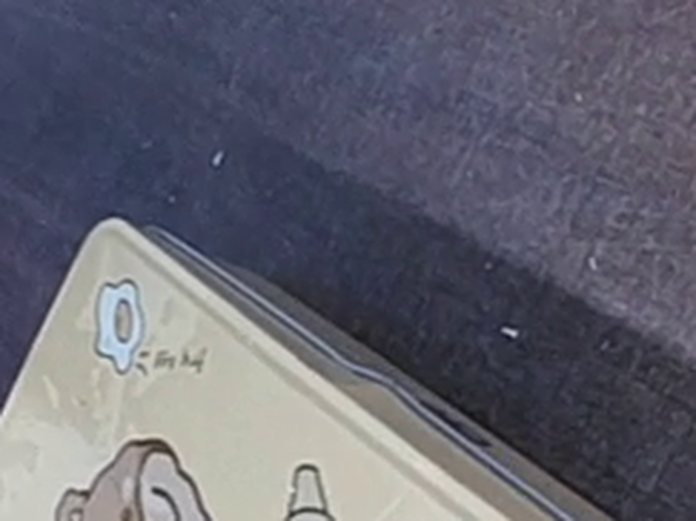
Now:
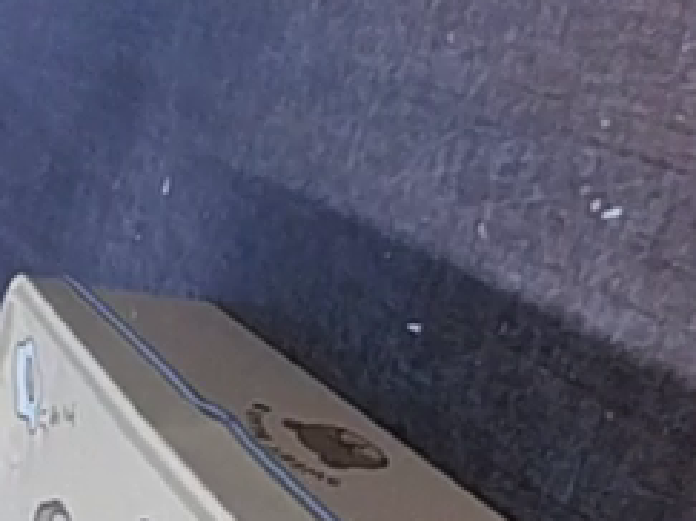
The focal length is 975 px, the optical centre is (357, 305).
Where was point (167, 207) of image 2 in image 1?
[216, 178]
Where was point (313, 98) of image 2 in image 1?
[417, 114]
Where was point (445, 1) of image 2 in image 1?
[575, 64]
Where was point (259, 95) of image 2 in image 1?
[349, 97]
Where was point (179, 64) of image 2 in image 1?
[247, 46]
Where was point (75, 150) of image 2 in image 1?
[92, 101]
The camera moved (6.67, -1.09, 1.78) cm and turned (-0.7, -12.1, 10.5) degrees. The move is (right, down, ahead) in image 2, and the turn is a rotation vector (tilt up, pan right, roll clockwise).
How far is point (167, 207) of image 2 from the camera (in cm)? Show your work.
Match in image 1: (216, 178)
Lens distortion: small
Corrected for the turn = (216, 178) rotated by (0.7, 12.1, -10.5) degrees = (400, 176)
Disparity in x = 400 − 167 = 233 px
Pixels from centre = 400 − 357 = 43 px
Depth = (focal length × move right − pixels from centre × move ahead) / disparity = (975 × 6.67 − 43 × 1.78) / 233 = (6503.25 − 76.54) / 233 = 6426.71 / 233 = 27.6 cm
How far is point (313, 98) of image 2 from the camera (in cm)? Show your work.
Match in image 1: (417, 114)
Lens distortion: small
Corrected for the turn = (417, 114) rotated by (0.7, 12.1, -10.5) degrees = (590, 68)
Disparity in x = 590 − 313 = 277 px
Pixels from centre = 590 − 357 = 233 px
Depth = (focal length × move right − pixels from centre × move ahead) / disparity = (975 × 6.67 − 233 × 1.78) / 277 = (6503.25 − 414.74) / 277 = 6088.51 / 277 = 22.0 cm
